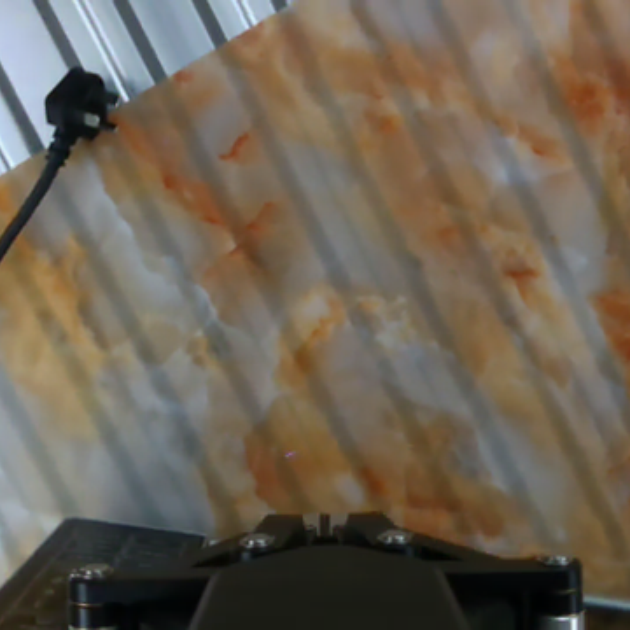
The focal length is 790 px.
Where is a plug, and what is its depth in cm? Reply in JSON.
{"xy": [81, 102], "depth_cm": 42.5}
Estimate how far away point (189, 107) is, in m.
0.454
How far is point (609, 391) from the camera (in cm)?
47.8
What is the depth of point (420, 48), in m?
0.460
